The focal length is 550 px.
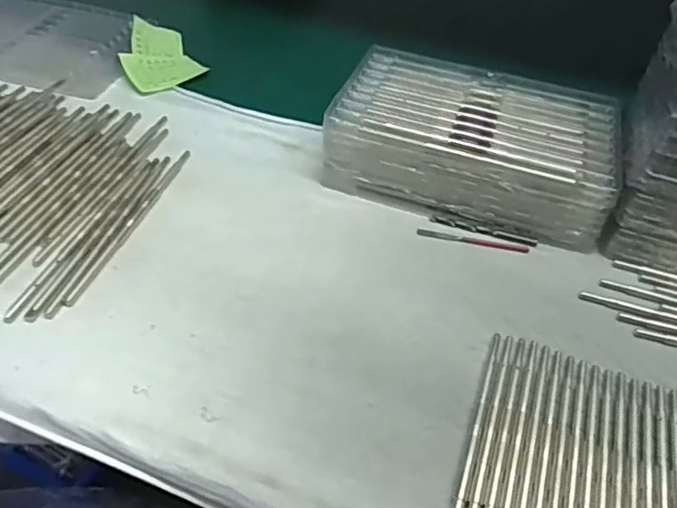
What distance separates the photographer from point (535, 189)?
0.50 metres

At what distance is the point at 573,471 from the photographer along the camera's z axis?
377mm

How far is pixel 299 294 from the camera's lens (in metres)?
0.48

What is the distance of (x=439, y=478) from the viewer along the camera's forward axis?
1.234 ft

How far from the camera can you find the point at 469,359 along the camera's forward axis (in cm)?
44.5

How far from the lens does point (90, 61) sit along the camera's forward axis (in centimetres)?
69.3

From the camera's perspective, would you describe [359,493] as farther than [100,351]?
No

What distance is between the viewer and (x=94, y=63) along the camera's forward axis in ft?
2.27

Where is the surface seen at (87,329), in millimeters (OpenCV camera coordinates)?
(-199, 60, 451)

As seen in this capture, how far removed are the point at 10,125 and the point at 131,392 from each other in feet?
1.15

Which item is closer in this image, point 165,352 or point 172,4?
point 165,352

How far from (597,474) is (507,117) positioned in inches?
13.65

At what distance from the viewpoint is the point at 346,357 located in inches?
17.52

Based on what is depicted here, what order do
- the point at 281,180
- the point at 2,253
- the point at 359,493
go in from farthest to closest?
the point at 281,180 > the point at 2,253 > the point at 359,493

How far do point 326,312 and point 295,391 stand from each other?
0.255ft

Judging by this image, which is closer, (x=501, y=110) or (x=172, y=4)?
(x=501, y=110)

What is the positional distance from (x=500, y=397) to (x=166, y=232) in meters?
0.33

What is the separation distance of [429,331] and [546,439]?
121 mm

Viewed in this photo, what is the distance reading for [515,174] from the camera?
0.50 m

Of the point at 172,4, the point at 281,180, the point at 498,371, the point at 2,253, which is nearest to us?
the point at 498,371

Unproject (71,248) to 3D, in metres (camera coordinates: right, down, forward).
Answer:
(-0.236, -0.005, 0.503)

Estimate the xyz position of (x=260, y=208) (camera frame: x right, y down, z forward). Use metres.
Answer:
(-0.077, -0.045, 0.555)

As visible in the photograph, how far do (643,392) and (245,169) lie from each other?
16.84 inches
